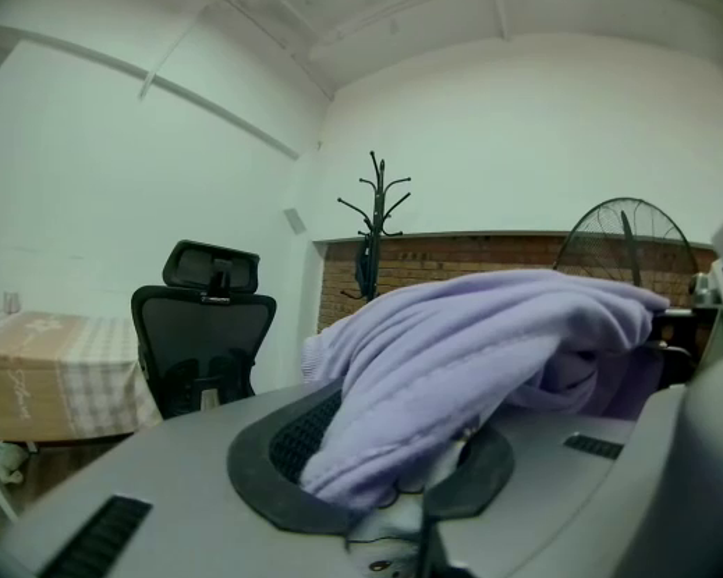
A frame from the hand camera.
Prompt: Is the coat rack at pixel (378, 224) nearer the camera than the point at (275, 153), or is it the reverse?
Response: coat rack at pixel (378, 224)

